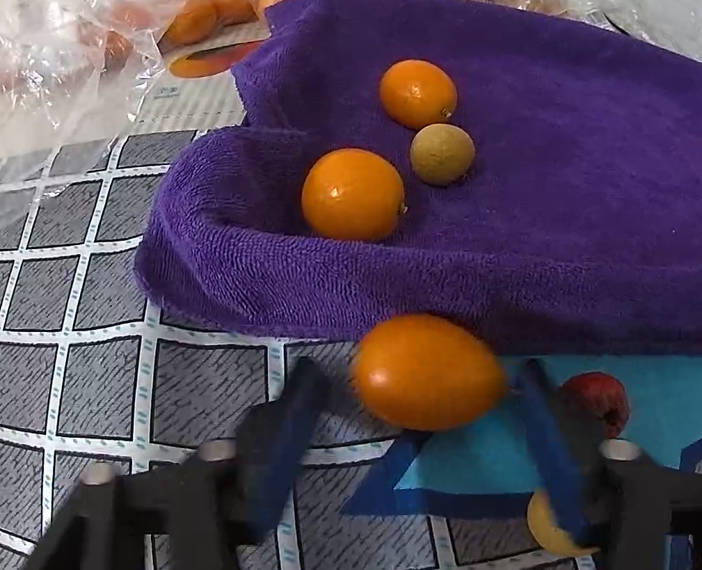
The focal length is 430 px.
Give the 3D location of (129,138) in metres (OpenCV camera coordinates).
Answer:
(-0.111, -0.068, 0.181)

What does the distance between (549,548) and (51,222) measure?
221 millimetres

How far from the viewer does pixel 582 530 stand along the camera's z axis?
6.0 centimetres

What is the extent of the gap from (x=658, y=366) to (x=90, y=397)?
0.195 meters

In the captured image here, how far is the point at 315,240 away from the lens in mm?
109

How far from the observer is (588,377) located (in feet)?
0.351

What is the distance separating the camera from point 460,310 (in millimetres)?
110

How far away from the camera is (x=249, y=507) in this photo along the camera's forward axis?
7.1 cm

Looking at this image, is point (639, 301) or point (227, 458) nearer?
point (227, 458)

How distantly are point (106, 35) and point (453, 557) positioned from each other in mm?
286

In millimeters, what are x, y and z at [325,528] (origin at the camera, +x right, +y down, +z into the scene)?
(-9, 66, 103)

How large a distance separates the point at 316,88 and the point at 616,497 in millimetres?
191

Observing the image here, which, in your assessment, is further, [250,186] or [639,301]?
[250,186]

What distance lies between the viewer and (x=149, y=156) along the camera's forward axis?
0.575 feet

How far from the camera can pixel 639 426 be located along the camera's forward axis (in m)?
0.112

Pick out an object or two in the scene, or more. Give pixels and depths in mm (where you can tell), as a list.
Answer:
- yellow fruit (554,529)
- brownish longan (442,153): 152 mm
- red fruit (595,400)
- oval kumquat (429,371): 101 mm
- purple towel (565,220): 155 mm

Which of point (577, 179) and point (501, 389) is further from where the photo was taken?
point (577, 179)

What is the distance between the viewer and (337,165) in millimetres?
132
